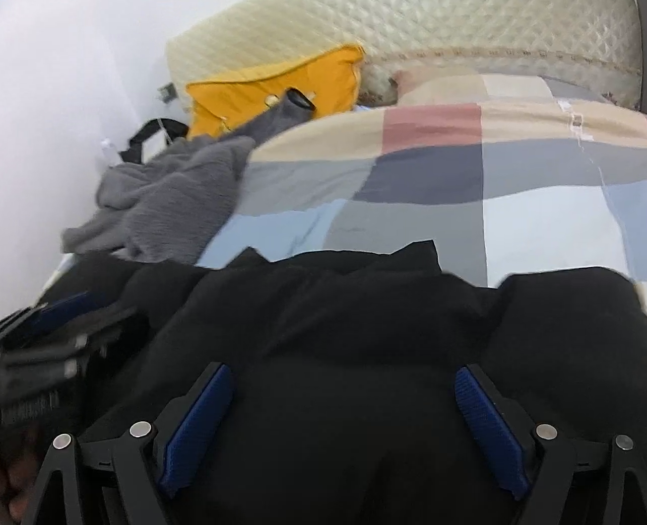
Tell me if the spot at pixel (408, 218) is beyond 0.7 m from the camera. -> No.
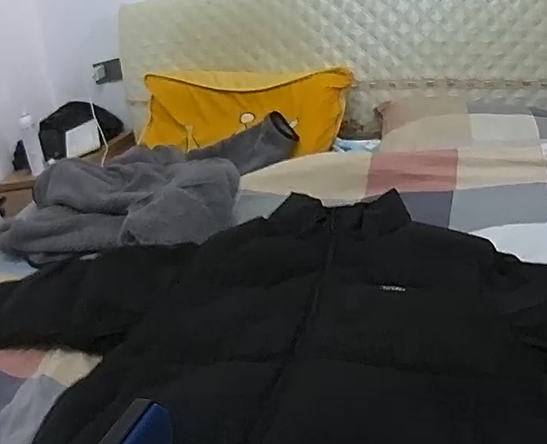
Tell me if the spot at pixel (490, 5) is beyond 0.5 m from the camera. -> Yes.
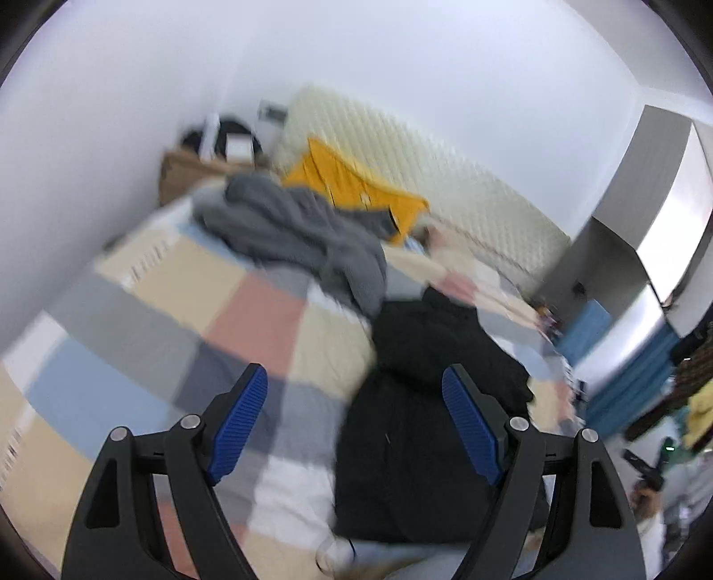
Tell me if the spot at pixel (470, 156) is beyond 3 m from the camera. -> No.
